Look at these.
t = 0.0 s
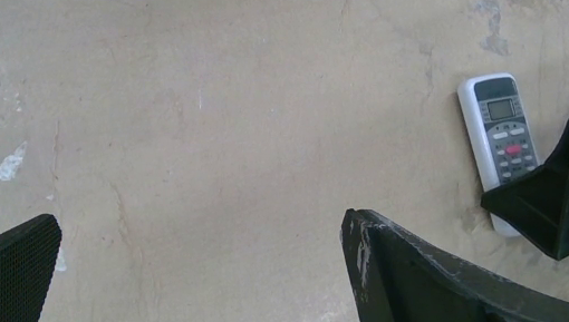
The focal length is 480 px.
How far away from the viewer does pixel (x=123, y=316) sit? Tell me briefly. Estimated at 0.319 meters.
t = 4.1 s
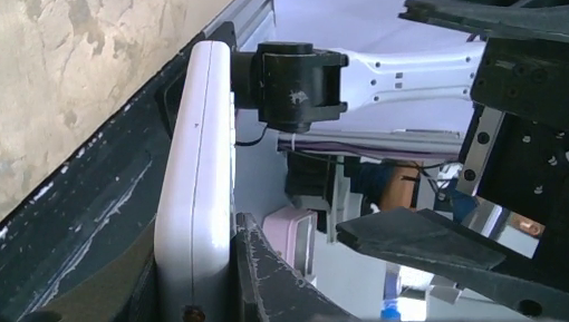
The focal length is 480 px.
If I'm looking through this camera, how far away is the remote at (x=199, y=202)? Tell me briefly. Somewhere near 0.107 meters.
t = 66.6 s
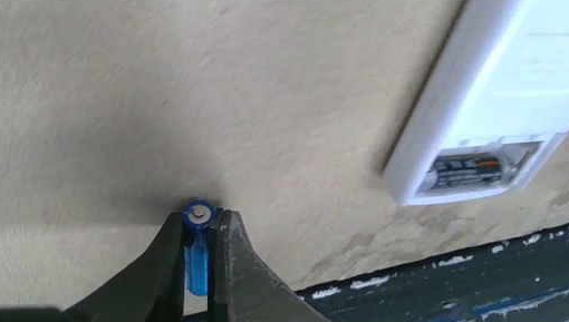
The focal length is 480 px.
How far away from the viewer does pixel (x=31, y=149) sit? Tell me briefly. Roughly 0.113 meters from the viewpoint.
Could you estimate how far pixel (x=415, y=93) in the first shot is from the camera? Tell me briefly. 0.423 meters from the camera.
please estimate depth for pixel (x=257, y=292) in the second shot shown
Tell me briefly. It's roughly 0.085 meters from the lens.
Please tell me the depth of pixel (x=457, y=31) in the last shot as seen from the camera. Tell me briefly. Estimated at 0.130 meters.
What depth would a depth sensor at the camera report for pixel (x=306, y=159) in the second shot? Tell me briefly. About 0.940 meters.
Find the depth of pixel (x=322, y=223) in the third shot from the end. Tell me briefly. I'd say 0.378 meters.
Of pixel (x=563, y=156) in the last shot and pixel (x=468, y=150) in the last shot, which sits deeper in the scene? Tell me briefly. Pixel (x=563, y=156) in the last shot, I'd say.
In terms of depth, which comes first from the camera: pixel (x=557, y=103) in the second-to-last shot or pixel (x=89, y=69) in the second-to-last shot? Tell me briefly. Should be pixel (x=557, y=103) in the second-to-last shot.
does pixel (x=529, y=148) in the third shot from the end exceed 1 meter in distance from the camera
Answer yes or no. no
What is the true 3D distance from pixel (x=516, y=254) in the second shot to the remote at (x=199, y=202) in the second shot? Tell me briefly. Somewhere around 0.159 meters.
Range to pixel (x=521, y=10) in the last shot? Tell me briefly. Around 0.116 meters.
